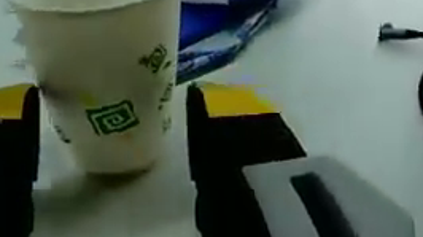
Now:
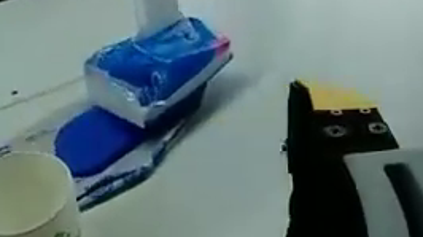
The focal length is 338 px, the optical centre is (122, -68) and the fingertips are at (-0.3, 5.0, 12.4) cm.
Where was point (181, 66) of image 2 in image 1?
out of view
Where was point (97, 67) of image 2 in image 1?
out of view
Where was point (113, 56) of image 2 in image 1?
out of view
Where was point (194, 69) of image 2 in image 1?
out of view
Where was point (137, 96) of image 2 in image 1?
out of view
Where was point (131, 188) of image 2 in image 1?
[215, 69]
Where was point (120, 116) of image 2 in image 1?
[196, 2]
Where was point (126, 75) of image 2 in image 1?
out of view
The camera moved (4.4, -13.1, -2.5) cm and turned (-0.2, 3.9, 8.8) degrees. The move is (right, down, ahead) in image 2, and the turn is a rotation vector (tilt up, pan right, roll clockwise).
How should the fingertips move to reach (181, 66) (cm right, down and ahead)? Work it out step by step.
Match in image 1: out of view, so can't triangulate
Depth ≈ 29.2 cm
Right of the camera ≈ 5.5 cm
Down from the camera ≈ 12.5 cm
From the fingertips = (right, down, depth) - fingertips = (5.5, 12.5, 29.2) - (-0.3, 5.0, 12.4) = (5.8, 7.5, 16.8) cm
Would the fingertips close on that exact spot? no
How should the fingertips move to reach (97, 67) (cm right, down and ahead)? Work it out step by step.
Match in image 1: out of view, so can't triangulate
Depth ≈ 32.6 cm
Right of the camera ≈ -2.5 cm
Down from the camera ≈ 13.9 cm
From the fingertips = (right, down, depth) - fingertips = (-2.5, 13.9, 32.6) - (-0.3, 5.0, 12.4) = (-2.2, 8.9, 20.2) cm
Would the fingertips close on that exact spot? no
